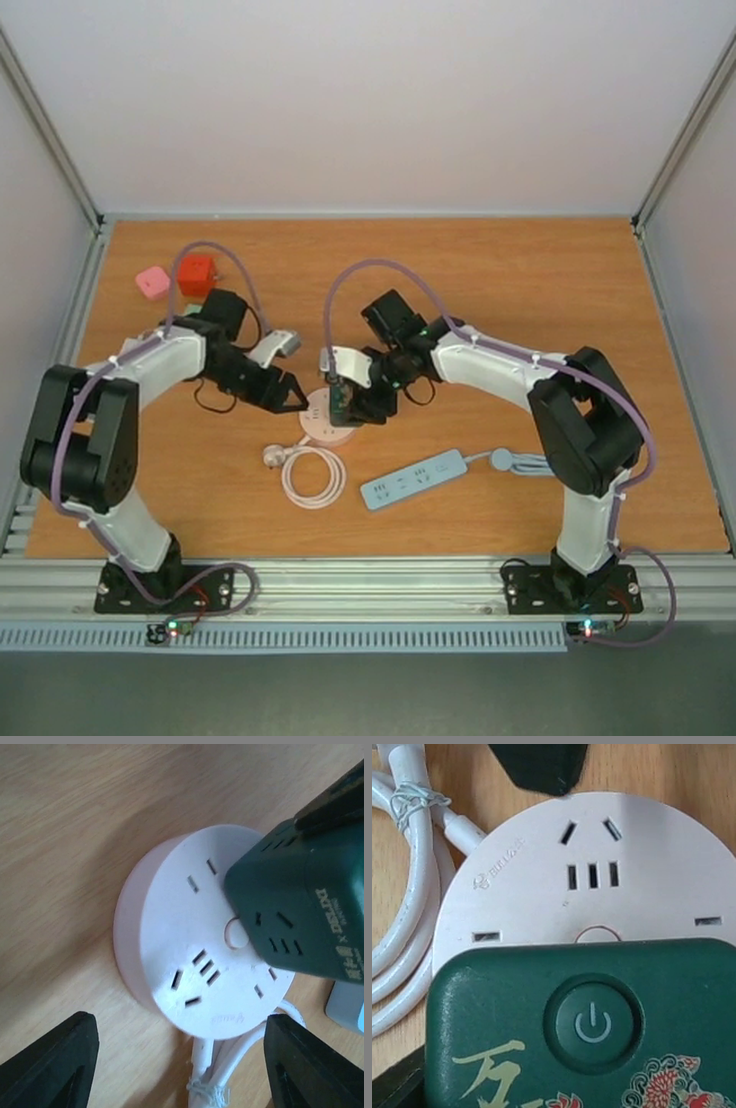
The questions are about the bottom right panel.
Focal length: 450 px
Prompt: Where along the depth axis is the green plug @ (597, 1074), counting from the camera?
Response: It's 6.8cm away.

